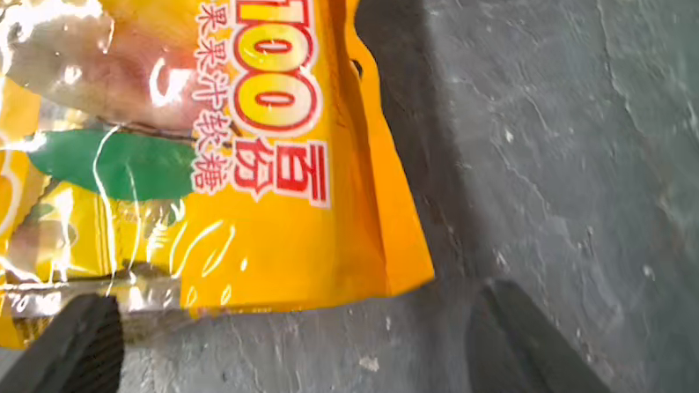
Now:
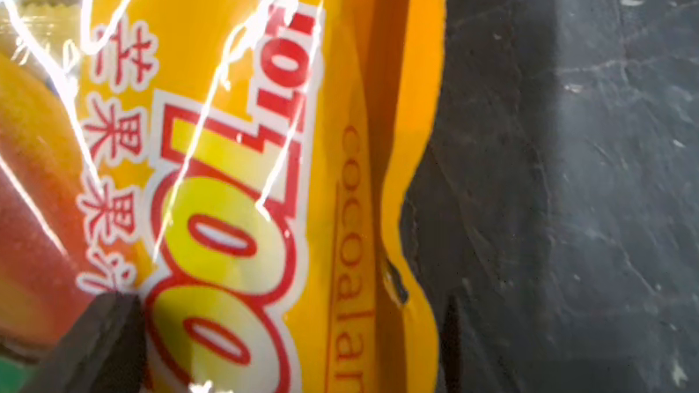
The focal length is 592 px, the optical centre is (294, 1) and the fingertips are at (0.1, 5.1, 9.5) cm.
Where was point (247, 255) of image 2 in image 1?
[288, 50]
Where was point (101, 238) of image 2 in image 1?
[208, 66]
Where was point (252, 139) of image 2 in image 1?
[283, 3]
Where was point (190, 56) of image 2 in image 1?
out of view
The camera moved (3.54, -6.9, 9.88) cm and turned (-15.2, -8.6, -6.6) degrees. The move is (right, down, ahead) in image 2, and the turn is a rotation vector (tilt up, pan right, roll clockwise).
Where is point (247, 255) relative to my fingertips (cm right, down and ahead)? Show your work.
Match in image 1: (288, 50)
Lens distortion: small
Without the rotation = (288, 50) rotated by (15.2, 8.6, 6.6) degrees = (382, -104)
Shift in y = -104 - 255 = -359 px
Pixels from centre = -104 - 1 = -105 px
Depth = (focal length * move down - pixels from centre * move ahead) / shift = (592 * (-6.9) - (-105) * 9.88) / (-359) = (-4084.8 - (-1037.4)) / (-359) = -3047.4 / (-359) = 8.5 cm
Right of the camera: about -0.7 cm
Down from the camera: about 3.4 cm
Offset = (right, down, depth) - fingertips = (-0.7, 3.4, 8.5) - (0.1, 5.1, 9.5) = (-0.8, -1.7, -1.0) cm
Would closing now pinch that exact spot? no
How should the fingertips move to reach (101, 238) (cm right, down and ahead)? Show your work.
Match in image 1: (208, 66)
Lens distortion: small
Without the rotation = (208, 66) rotated by (15.2, 8.6, 6.6) degrees = (300, -97)
Shift in y = -97 - 238 = -335 px
Pixels from centre = -97 - 1 = -98 px
Depth = (focal length * move down - pixels from centre * move ahead) / shift = (592 * (-6.9) - (-98) * 9.88) / (-335) = (-4084.8 - (-968.24)) / (-335) = -3116.56 / (-335) = 9.3 cm
Right of the camera: about -3.0 cm
Down from the camera: about 3.5 cm
Offset = (right, down, depth) - fingertips = (-3.0, 3.5, 9.3) - (0.1, 5.1, 9.5) = (-3.1, -1.6, -0.2) cm
Would closing now pinch that exact spot? maybe
